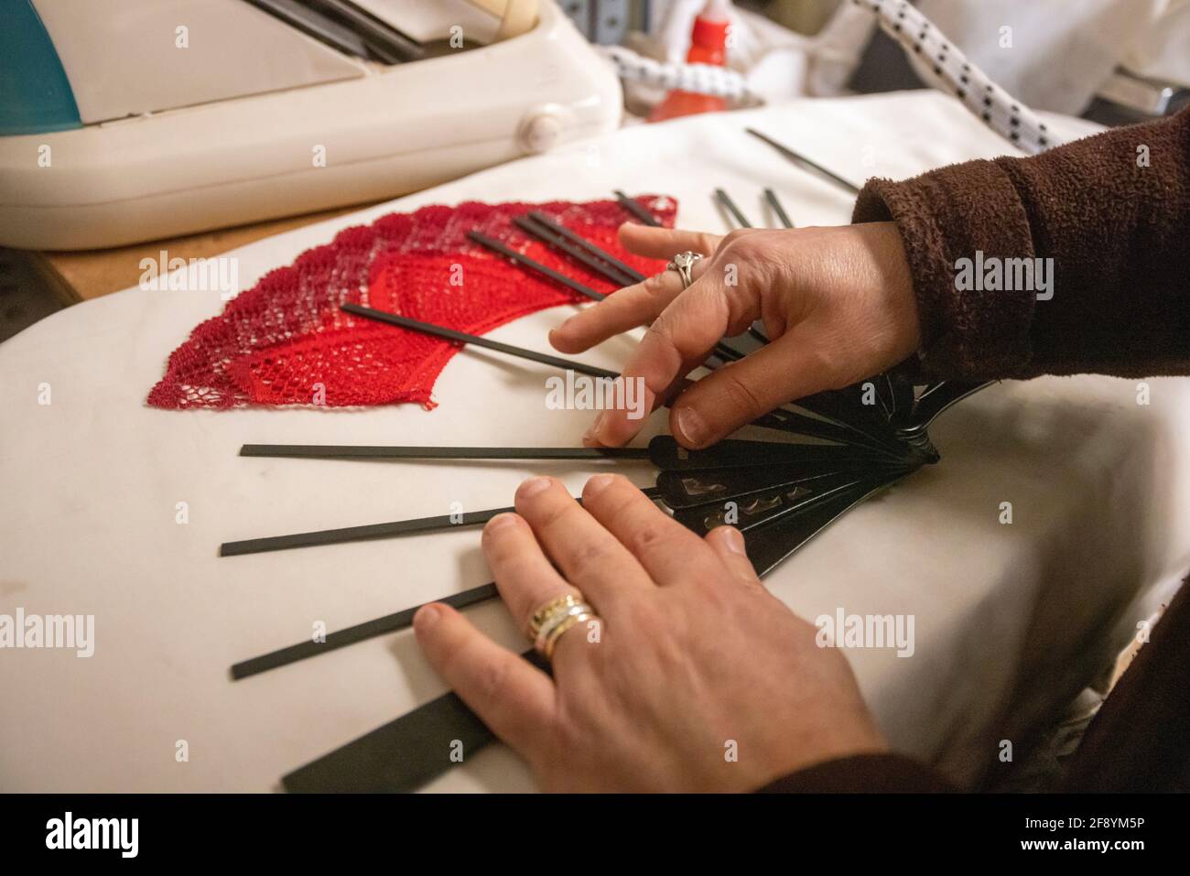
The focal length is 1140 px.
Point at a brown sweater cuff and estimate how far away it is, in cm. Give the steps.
Pixel: (935, 254)
Opposite edges: (933, 170), (992, 377)
Span in pixels = √((992 − 933)² + (377 − 170)²) = 215 px
Real span ≈ 8.5 cm
Distance from the camera = focal length × real span / span in pixels = 1140 × 8.5 / 215 = 45.1 cm
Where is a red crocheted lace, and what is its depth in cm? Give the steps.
Pixel: (384, 277)
Opposite edges: (147, 399), (673, 202)
Span in pixels = √((673 − 147)² + (399 − 202)²) = 562 px
Real span ≈ 26.9 cm
Distance from the camera = focal length × real span / span in pixels = 1140 × 26.9 / 562 = 54.6 cm
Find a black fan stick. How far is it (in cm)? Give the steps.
Pixel: (448, 713)
Opposite edges: (286, 789), (887, 484)
Span in pixels = √((887 − 286)² + (789 − 484)²) = 674 px
Real span ≈ 22.3 cm
Distance from the camera = focal length × real span / span in pixels = 1140 × 22.3 / 674 = 37.7 cm
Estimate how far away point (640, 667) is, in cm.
36.5
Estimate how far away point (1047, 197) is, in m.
0.45
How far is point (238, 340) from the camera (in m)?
0.52
